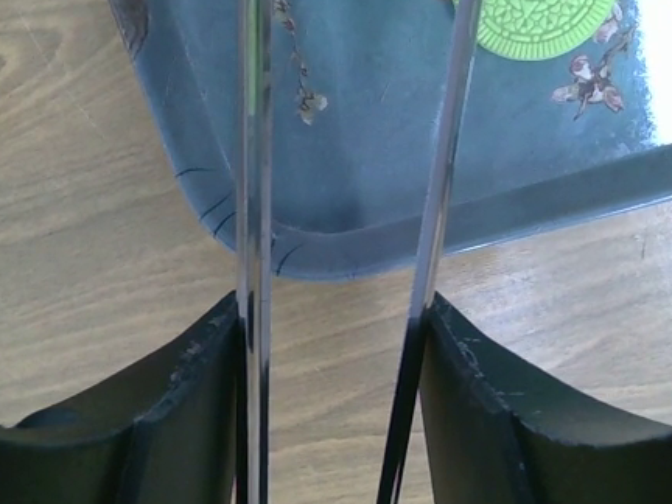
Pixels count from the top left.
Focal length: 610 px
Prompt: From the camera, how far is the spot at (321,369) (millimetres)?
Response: 223

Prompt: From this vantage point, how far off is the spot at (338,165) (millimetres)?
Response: 196

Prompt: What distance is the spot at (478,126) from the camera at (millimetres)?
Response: 184

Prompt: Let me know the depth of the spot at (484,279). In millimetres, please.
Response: 203

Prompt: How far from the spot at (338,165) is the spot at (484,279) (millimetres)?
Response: 62

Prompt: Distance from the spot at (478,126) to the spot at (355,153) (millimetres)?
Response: 39

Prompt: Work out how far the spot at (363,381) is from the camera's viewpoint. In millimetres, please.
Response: 222

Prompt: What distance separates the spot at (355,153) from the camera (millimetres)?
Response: 193

